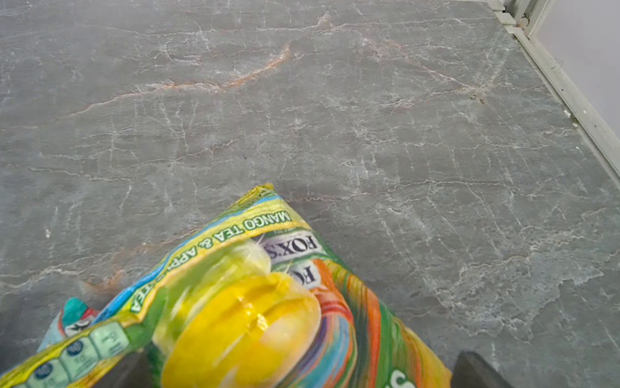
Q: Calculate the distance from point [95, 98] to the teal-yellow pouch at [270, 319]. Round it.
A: The actual distance between point [95, 98] and the teal-yellow pouch at [270, 319] is close to 23 cm.
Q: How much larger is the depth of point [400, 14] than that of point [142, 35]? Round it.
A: Relative to the camera, point [400, 14] is deeper than point [142, 35] by 5 cm.
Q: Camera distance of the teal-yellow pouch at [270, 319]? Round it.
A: In this image, the depth of the teal-yellow pouch at [270, 319] is roughly 11 cm.
